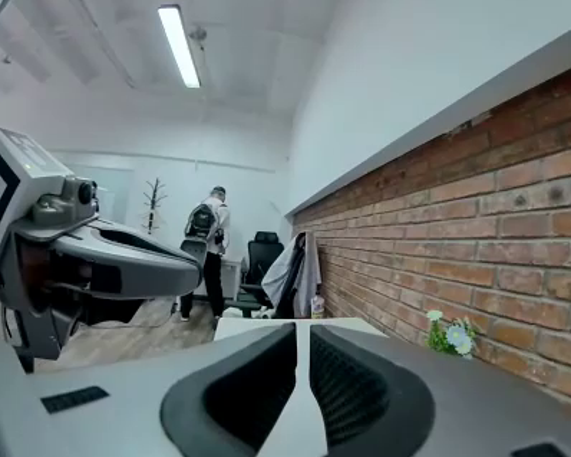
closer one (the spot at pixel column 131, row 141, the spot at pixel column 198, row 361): The spot at pixel column 198, row 361
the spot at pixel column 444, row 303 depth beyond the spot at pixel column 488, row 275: 129 millimeters
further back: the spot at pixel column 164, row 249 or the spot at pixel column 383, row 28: The spot at pixel column 383, row 28
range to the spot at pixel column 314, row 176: 1645 millimeters
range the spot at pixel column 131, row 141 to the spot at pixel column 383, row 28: 3760 millimeters
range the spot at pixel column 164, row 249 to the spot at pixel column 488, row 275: 646 millimeters
